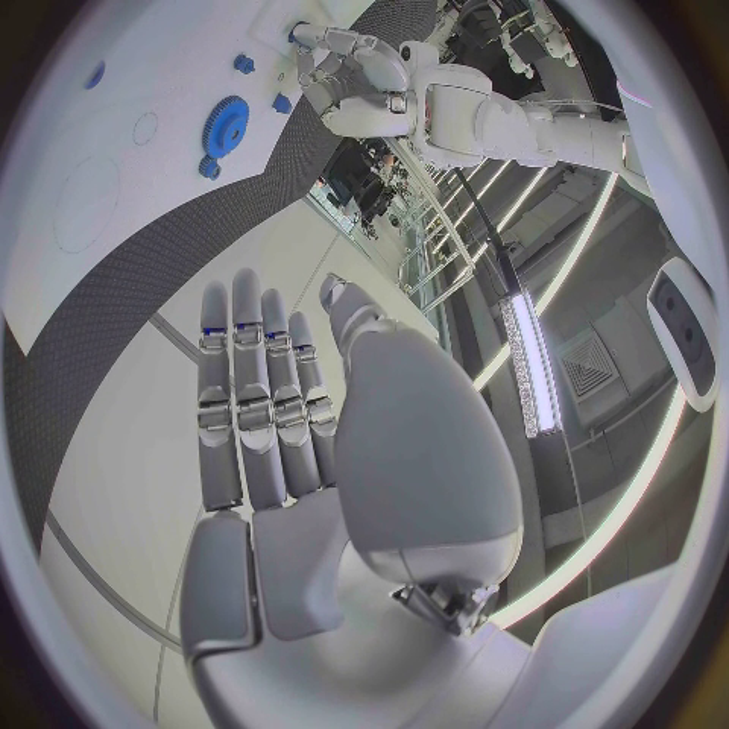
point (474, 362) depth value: 2.66 m.
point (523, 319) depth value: 0.54 m.
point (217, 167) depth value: 0.16 m.
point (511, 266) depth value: 0.57 m.
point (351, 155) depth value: 1.52 m.
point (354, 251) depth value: 1.38 m.
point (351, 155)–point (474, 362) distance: 2.56 m.
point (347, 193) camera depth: 1.78 m.
